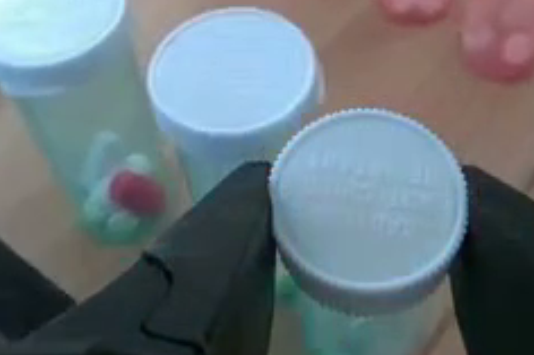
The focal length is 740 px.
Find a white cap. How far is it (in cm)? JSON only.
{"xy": [369, 184], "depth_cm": 9.6}
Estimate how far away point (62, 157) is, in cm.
13.9
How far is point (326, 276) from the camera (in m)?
0.089
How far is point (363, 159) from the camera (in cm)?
9.8
